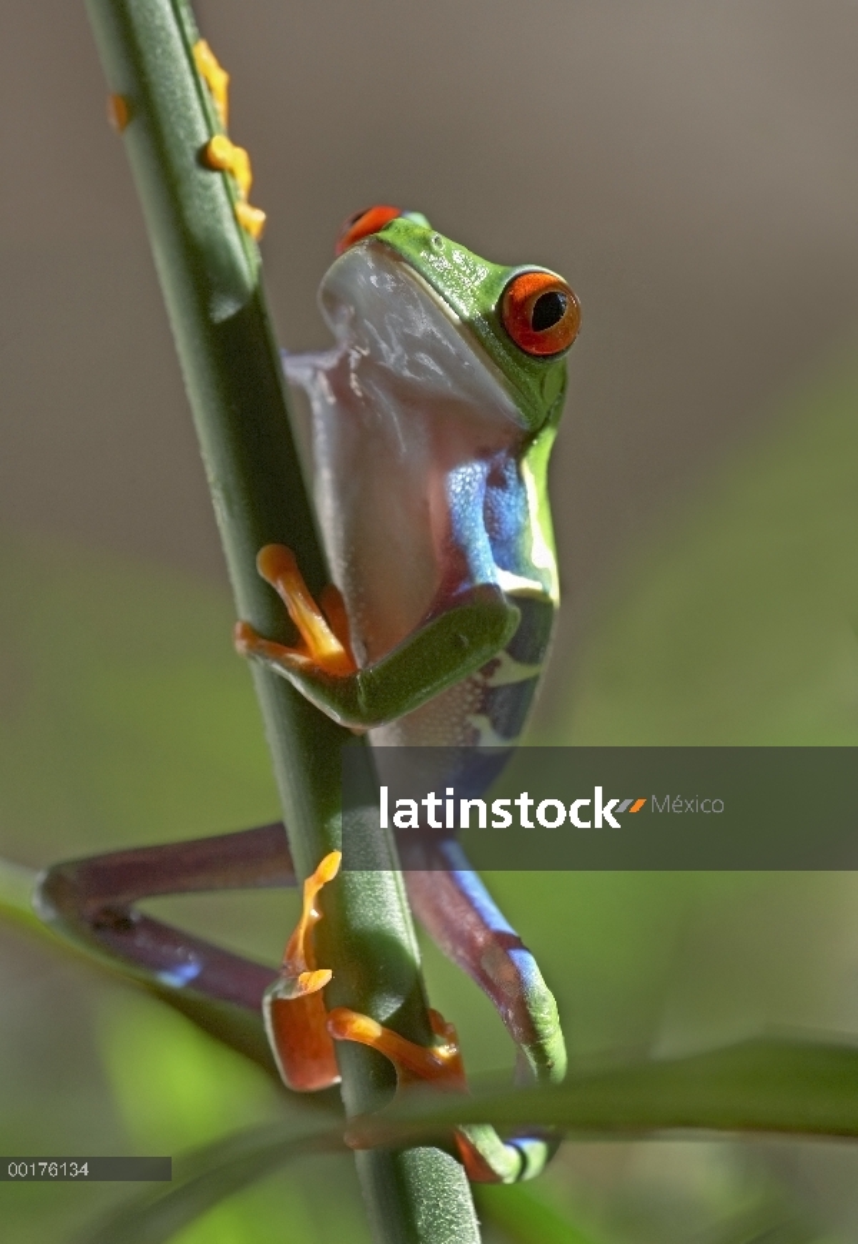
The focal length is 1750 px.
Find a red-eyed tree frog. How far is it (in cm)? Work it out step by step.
Pixel: (391, 635)
Endpoints: (305, 1090), (459, 249)
Size in the image = sqrt((459 - 305)**2 + (1090 - 249)**2) = 855 px
True size ~ 7.0 cm
Depth = focal length * true size / size in the image = 1750 * 7.0 / 855 = 14.3 cm
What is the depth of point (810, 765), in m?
0.15
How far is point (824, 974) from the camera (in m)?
0.17
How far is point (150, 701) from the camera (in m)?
0.18
